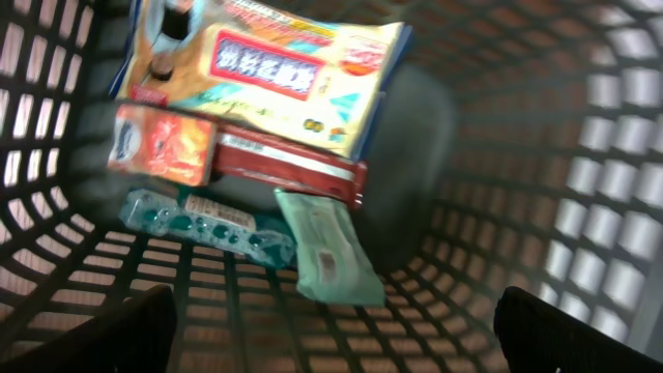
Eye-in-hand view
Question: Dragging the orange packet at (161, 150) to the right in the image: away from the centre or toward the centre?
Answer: toward the centre

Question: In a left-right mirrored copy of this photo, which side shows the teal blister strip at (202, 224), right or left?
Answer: right

